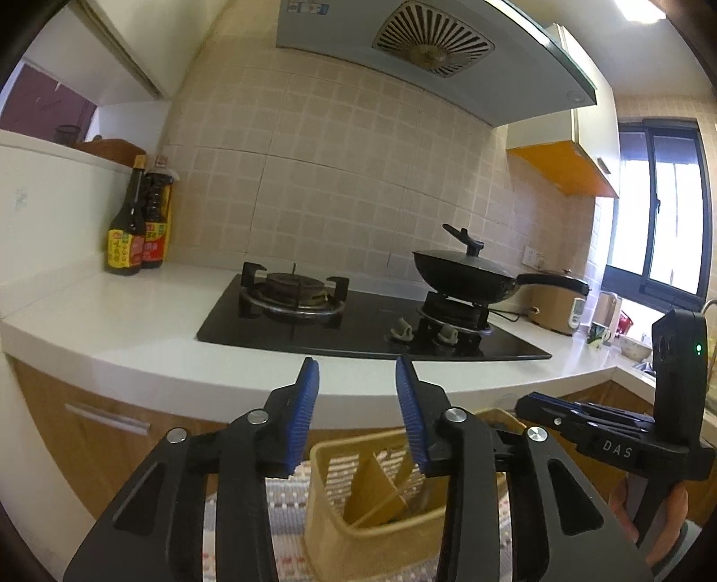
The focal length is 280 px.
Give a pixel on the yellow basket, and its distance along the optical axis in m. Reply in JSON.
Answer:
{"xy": [334, 519], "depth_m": 0.104}

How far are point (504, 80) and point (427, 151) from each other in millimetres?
388

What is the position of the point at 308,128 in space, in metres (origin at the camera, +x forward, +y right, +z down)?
(0.714, -0.150, -0.511)

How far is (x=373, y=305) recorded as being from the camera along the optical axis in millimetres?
672

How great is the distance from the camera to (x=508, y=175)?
958 mm

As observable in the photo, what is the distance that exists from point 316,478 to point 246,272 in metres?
0.476

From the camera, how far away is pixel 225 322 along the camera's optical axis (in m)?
0.368

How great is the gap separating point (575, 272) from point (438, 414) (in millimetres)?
1456

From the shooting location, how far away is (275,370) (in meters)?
0.292

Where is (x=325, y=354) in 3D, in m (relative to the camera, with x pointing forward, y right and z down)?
(0.362, -0.043, 0.078)

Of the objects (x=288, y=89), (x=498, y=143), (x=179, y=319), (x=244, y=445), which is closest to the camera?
(x=244, y=445)

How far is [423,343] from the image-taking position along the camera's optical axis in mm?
472

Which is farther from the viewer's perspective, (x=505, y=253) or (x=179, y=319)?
(x=505, y=253)

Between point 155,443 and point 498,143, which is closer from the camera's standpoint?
point 155,443

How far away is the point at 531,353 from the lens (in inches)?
20.82

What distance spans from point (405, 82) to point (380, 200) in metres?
0.469

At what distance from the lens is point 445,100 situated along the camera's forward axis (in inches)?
31.48

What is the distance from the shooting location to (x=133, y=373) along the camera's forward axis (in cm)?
20.3
